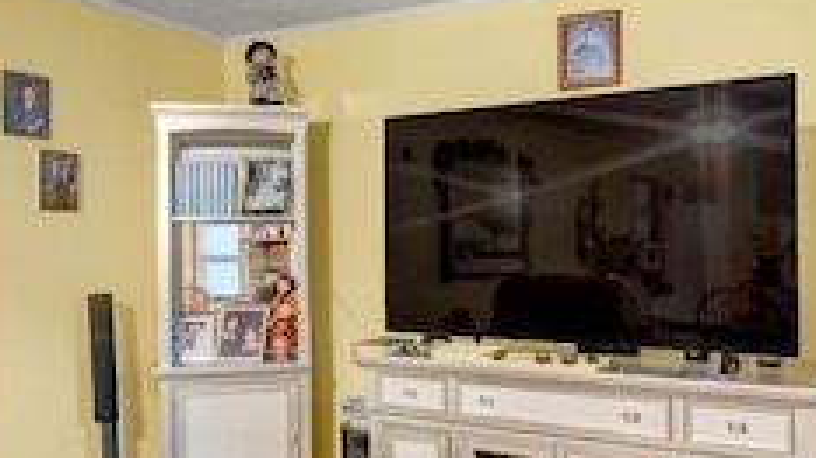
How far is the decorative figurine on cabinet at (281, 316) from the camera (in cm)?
376.2
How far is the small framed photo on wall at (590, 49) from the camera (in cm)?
341.8
